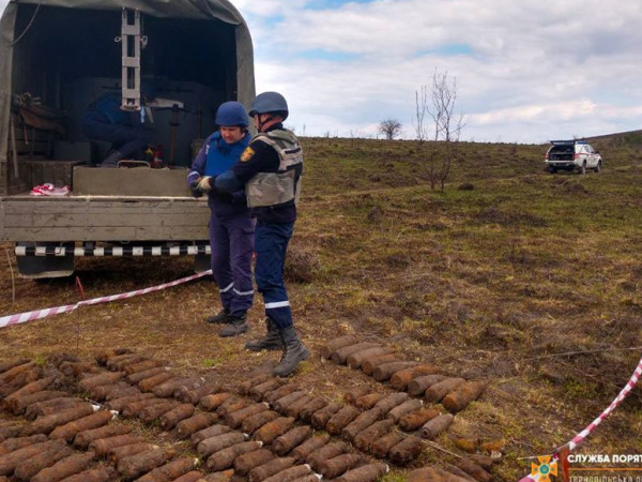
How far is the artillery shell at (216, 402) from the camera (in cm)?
378.9
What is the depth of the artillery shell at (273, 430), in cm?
343.8
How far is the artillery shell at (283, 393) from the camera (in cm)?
395.3
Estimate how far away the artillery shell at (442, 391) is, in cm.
400.0
